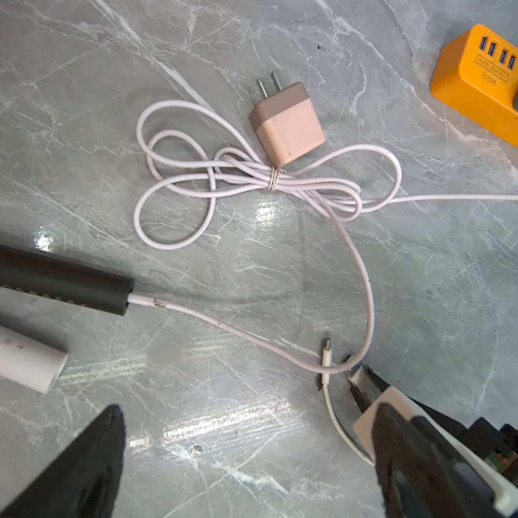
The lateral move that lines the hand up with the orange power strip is 19 cm right.
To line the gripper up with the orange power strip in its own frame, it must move 9 cm up.
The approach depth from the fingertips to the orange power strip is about 23 cm.
